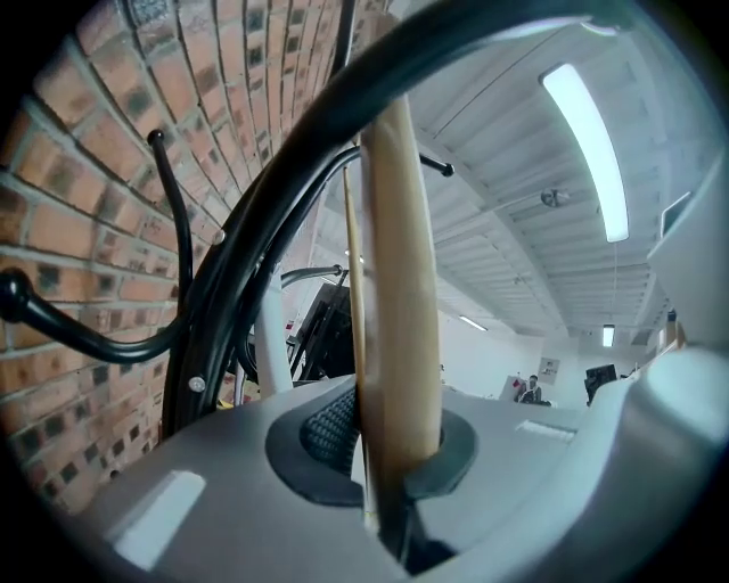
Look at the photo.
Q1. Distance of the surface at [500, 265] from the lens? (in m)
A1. 2.11 metres.

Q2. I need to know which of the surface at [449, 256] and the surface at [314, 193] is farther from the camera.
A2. The surface at [449, 256].

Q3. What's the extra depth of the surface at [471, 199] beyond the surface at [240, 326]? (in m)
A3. 1.10 metres.

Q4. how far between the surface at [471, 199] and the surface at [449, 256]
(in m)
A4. 1.41 metres.

